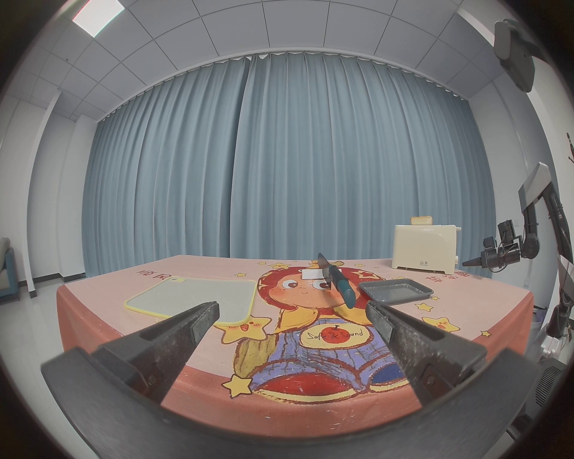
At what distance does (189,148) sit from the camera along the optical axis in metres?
1.199

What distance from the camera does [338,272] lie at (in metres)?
0.292

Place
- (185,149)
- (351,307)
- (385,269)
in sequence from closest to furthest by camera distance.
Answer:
(351,307) → (385,269) → (185,149)

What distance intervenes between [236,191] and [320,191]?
64.5 cm

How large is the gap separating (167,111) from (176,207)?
3.972 ft

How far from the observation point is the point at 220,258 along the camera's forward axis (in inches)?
26.11

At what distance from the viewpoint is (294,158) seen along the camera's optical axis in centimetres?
115.3

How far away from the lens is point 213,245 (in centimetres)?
118.4

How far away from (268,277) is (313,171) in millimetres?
953

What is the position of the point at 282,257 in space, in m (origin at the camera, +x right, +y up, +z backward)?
(-0.031, -0.226, -1.170)

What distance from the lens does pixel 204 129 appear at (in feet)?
3.924

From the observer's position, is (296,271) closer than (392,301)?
No

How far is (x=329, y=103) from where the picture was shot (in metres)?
1.127

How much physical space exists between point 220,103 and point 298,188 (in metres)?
1.172

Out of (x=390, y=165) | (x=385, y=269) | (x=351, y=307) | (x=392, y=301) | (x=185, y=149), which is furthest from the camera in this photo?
(x=185, y=149)

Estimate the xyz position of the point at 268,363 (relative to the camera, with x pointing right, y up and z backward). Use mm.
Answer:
(-19, -149, -136)

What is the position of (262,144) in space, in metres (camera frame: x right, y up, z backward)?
(-0.195, 0.665, -1.148)

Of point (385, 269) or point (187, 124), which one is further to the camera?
point (187, 124)

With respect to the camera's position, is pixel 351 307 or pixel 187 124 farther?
pixel 187 124

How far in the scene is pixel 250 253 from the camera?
118.2 cm

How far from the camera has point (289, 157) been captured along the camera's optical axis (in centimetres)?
115.5

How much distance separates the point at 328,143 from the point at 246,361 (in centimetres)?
136.6

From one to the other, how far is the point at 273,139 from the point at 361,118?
81.2cm
